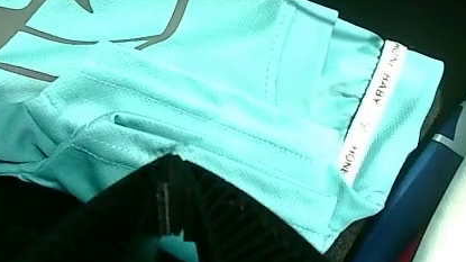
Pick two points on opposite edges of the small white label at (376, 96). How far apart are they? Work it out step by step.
True span ≈ 6.8 cm
Edge pixels: (343, 177), (398, 43)
Apparent span = sqrt((398 - 343)^2 + (177 - 43)^2) = 145 px
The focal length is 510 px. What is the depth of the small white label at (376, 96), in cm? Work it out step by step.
Distance from the camera = focal length * true span / apparent span = 510 * 6.8 / 145 = 23.9 cm
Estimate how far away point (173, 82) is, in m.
0.221
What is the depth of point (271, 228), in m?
0.105
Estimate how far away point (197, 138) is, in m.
0.216
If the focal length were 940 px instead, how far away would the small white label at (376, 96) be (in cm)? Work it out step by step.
Distance from the camera = focal length * true span / apparent span = 940 * 6.8 / 145 = 44.1 cm
